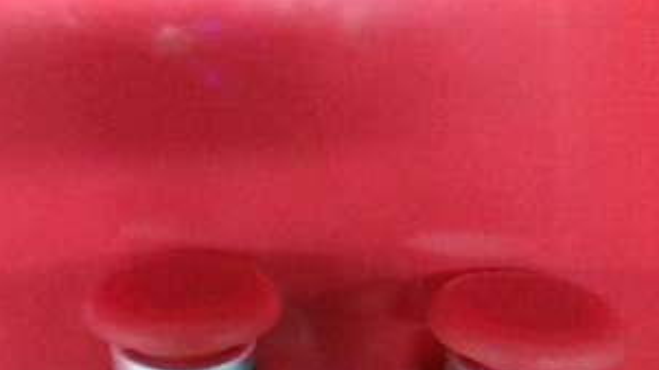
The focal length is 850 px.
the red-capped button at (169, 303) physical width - 4.1 centimetres
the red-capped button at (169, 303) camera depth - 17.3 centimetres
